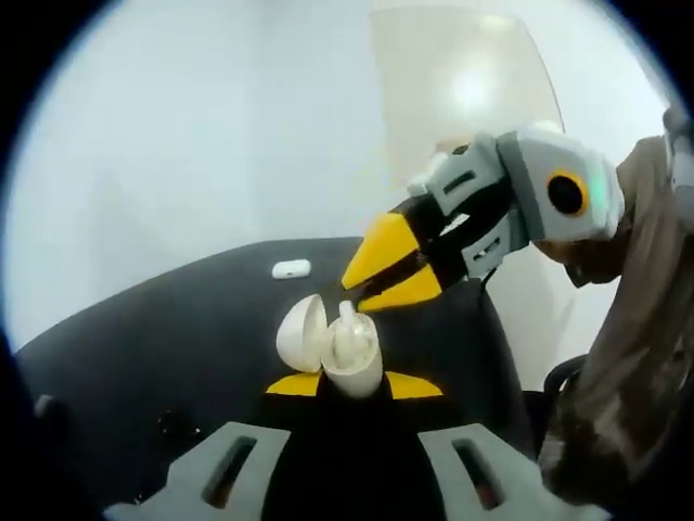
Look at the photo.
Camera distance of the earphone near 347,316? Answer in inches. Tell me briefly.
Its depth is about 4.3 inches.
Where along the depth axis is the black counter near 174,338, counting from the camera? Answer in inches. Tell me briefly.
About 6.6 inches from the camera.
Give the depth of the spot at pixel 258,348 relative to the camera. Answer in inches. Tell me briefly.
The camera is 6.4 inches from the spot at pixel 258,348.
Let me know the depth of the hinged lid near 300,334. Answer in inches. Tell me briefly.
The camera is 3.8 inches from the hinged lid near 300,334.
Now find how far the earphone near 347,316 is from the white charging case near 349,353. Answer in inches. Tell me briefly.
Just about 0.7 inches.
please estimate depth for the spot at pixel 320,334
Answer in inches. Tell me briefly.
I'd say 4.2 inches.
